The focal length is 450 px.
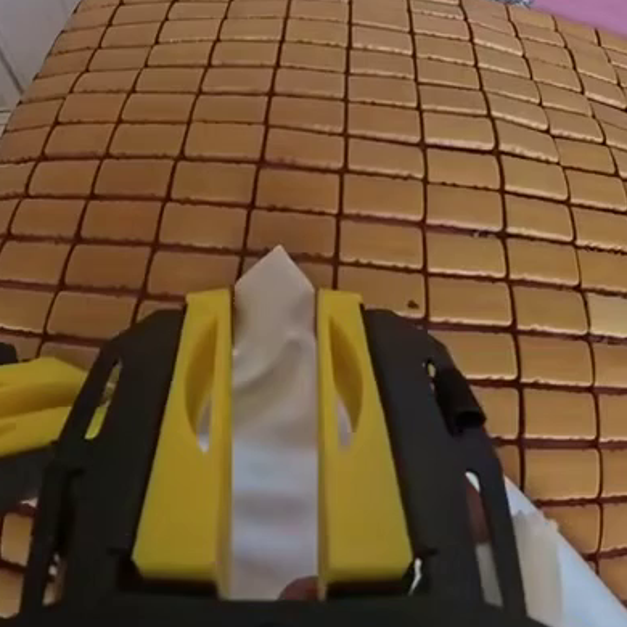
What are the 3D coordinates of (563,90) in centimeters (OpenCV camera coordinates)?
(15.8, -13.5, 23.8)

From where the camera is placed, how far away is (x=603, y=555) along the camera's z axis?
0.464 ft

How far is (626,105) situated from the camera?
243 mm

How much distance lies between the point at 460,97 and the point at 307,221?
0.397ft

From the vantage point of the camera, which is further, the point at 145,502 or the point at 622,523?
the point at 622,523

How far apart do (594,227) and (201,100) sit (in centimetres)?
20.6

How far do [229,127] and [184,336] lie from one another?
0.466 ft

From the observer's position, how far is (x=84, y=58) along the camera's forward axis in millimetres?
222

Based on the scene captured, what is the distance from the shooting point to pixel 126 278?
0.558 feet

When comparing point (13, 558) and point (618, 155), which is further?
point (618, 155)

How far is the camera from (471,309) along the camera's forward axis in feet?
0.576

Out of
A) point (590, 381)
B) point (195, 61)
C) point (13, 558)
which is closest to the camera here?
point (13, 558)

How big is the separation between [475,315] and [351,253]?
56 millimetres

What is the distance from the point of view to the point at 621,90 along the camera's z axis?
0.249m

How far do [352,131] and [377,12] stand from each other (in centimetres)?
11.6

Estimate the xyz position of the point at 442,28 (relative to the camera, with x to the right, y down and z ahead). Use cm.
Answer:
(8.6, -17.9, 24.9)

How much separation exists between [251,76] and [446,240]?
0.133 meters

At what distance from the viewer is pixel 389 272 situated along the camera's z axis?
0.179 m

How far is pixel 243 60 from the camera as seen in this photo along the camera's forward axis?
0.223 m

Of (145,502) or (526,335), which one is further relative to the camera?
(526,335)

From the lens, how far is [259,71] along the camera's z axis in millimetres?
220

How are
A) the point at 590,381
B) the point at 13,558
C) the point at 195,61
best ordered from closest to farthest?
1. the point at 13,558
2. the point at 590,381
3. the point at 195,61

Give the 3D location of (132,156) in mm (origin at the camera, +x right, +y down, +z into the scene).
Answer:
(-85, -74, 194)
